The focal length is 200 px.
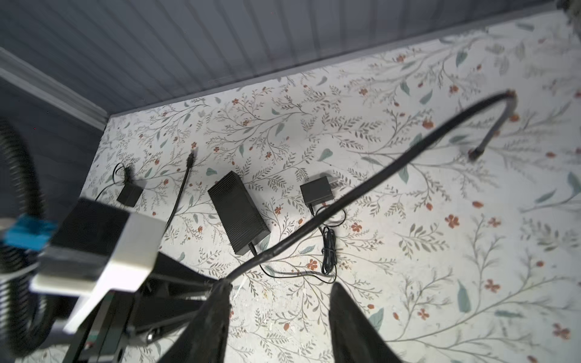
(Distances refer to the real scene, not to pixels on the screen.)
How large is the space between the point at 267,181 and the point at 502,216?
0.35 meters

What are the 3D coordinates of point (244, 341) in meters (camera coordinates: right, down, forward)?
(-0.057, 0.247, 0.327)

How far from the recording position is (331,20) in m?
0.41

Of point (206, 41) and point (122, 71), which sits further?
point (122, 71)

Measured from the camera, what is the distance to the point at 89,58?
1.727 feet

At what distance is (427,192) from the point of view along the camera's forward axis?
1.014 ft

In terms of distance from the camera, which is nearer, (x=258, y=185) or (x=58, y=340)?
(x=58, y=340)

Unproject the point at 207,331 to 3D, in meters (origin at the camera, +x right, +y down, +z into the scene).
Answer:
(-0.024, 0.048, 0.067)

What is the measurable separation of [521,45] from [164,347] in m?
0.78

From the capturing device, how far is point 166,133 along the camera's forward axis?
1.856 ft

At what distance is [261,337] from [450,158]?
393 millimetres

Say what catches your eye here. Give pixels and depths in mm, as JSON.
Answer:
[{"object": "power adapter", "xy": [239, 212], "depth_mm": 377}]

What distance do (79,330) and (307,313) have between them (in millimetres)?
267

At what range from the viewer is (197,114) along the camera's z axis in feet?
1.80

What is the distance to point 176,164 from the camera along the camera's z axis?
0.51 metres

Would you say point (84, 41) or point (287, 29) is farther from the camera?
point (84, 41)

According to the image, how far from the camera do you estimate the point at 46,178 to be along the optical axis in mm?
595

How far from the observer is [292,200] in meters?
0.38
